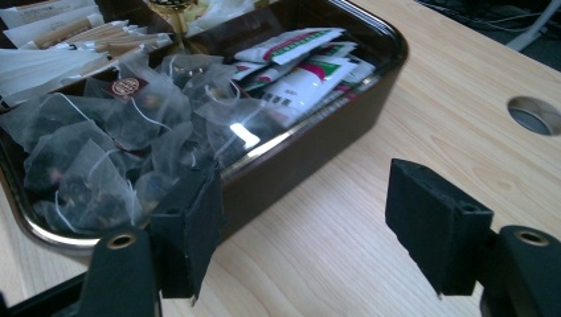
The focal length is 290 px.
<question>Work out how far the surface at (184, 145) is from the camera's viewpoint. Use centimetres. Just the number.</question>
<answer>15.8</answer>
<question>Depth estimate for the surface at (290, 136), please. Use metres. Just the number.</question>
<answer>0.154</answer>
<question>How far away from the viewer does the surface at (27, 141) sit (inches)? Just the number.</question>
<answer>6.1</answer>
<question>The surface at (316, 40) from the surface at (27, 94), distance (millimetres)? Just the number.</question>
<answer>194</answer>
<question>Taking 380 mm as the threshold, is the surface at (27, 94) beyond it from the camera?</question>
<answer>No.</answer>
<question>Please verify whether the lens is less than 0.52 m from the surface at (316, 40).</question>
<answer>Yes.</answer>
